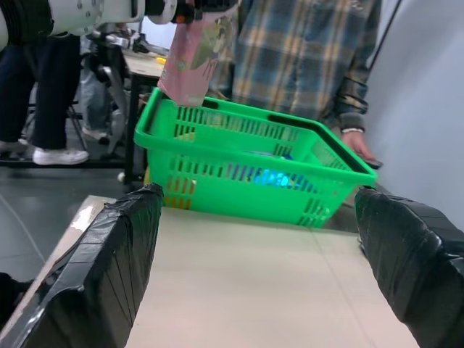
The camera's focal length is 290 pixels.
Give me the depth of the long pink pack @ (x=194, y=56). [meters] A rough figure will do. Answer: Around 0.44 meters
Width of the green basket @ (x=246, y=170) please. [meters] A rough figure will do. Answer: Around 0.38 meters
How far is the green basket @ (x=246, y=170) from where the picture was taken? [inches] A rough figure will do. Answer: Around 19 inches
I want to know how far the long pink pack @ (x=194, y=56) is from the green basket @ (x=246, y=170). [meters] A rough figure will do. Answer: Around 0.20 meters
